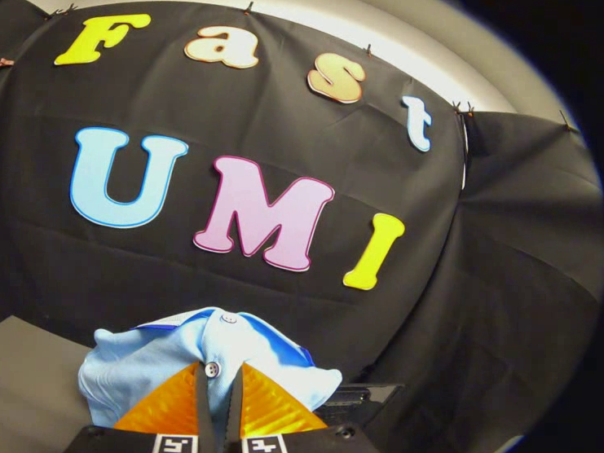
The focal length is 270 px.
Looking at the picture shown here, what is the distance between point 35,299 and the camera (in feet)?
1.669

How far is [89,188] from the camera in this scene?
0.538 m

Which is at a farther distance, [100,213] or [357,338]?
[357,338]

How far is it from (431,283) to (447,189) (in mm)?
441

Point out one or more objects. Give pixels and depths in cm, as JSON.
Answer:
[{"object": "light blue shirt", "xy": [186, 349], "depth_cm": 11.8}]

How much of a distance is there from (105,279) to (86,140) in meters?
0.472

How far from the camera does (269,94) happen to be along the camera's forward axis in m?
0.689

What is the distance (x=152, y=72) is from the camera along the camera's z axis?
54.5 cm

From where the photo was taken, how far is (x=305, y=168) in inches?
30.05

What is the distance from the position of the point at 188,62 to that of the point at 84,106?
0.328 m

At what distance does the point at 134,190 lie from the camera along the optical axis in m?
0.596

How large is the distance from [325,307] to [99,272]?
739 millimetres

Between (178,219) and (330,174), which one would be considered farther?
(330,174)

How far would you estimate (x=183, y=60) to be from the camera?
1.884 feet

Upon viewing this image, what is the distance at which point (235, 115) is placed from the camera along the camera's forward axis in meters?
0.667

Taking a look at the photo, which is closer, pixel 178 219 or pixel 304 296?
pixel 178 219

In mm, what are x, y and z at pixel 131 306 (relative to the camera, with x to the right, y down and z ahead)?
(-500, 273, 644)

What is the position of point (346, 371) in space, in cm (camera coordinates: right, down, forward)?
(23.0, 67.5, 97.0)
